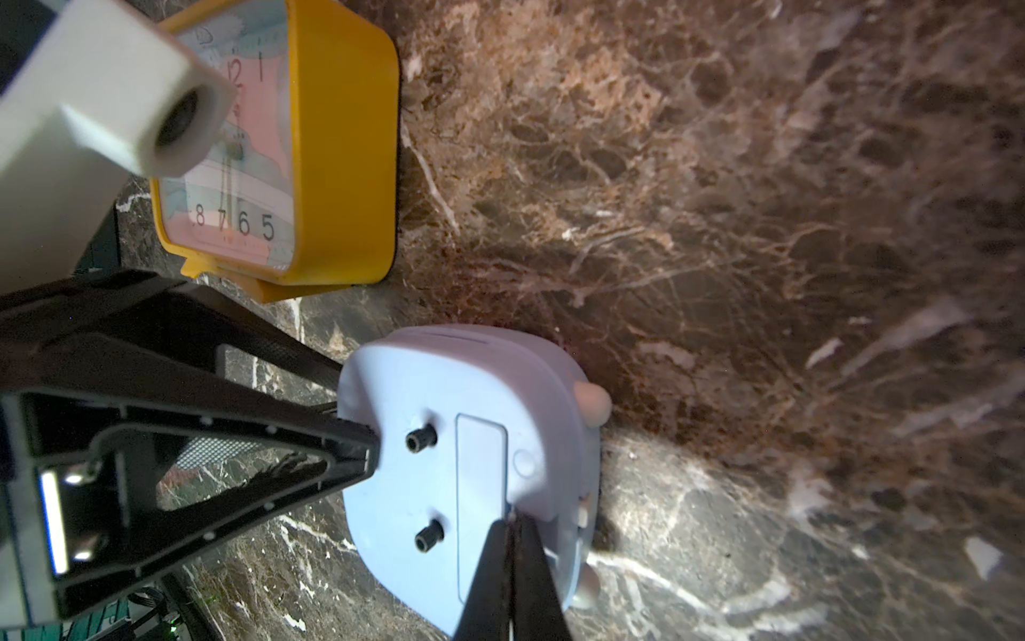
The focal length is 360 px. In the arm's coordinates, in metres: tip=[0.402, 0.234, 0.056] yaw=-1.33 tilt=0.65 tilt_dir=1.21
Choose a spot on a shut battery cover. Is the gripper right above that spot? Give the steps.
Shut battery cover: at (479, 500)
Spot straight below the gripper: (535, 507)
Gap right in the picture ≈ -0.018 m
Gap up in the picture ≈ -0.001 m
Picture right, in the arm's axes = (cos(yaw), sin(yaw)) = (cos(-1.33), sin(-1.33)) = (0.238, -0.971)
Picture up, in the arm's axes = (-sin(yaw), cos(yaw)) = (0.971, 0.238)
Move = gap right · picture right + gap up · picture up = -0.018 · (0.238, -0.971) + (-0.001) · (0.971, 0.238) = (-0.005, 0.017) m
New position = tip + move = (0.402, 0.234) + (-0.005, 0.017) = (0.397, 0.251) m
Distance to move = √((-0.005)² + 0.017²) = 0.018 m
Lined up (within 0.02 m)? 0.018 < 0.02, so yes
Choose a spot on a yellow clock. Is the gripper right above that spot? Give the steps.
Yellow clock: at (343, 140)
Spot straight below the gripper: (535, 507)
Gap right in the picture ≈ -0.078 m
Gap up in the picture ≈ 0.110 m
Picture right, in the arm's axes = (cos(yaw), sin(yaw)) = (cos(-1.33), sin(-1.33)) = (0.238, -0.971)
Picture up, in the arm's axes = (-sin(yaw), cos(yaw)) = (0.971, 0.238)
Move = gap right · picture right + gap up · picture up = -0.078 · (0.238, -0.971) + 0.110 · (0.971, 0.238) = (0.088, 0.102) m
New position = tip + move = (0.402, 0.234) + (0.088, 0.102) = (0.490, 0.336) m
Distance to move = √(0.088² + 0.102²) = 0.135 m
Lined up (within 0.02 m)? 0.135 ≥ 0.02, so no
